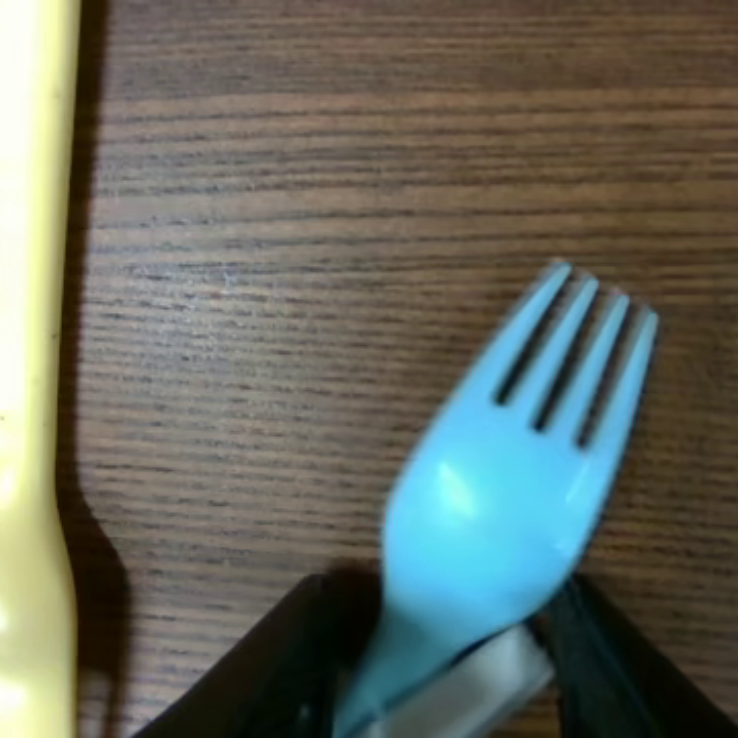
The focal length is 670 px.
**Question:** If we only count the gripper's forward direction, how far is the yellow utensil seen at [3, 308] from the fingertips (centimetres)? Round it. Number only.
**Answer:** 2

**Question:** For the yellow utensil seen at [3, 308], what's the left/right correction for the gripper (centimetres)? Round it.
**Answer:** left: 7

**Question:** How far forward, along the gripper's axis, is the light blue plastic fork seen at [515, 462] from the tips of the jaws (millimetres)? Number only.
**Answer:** 7

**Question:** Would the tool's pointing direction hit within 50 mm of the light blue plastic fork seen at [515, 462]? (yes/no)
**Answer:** yes

